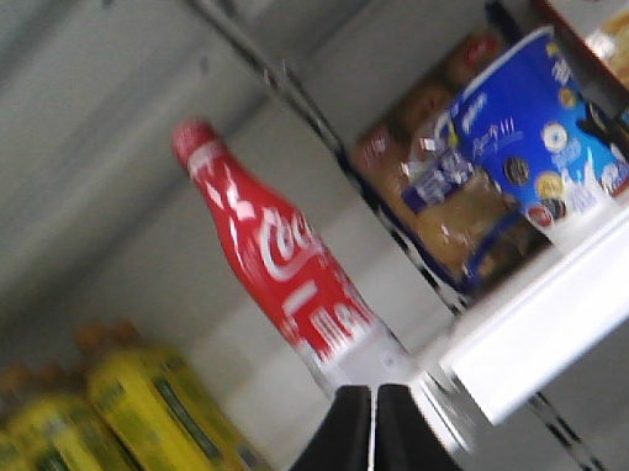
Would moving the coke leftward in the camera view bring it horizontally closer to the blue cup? no
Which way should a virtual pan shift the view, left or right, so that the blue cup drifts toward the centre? right
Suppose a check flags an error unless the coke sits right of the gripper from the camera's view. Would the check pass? no
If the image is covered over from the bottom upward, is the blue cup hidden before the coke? no
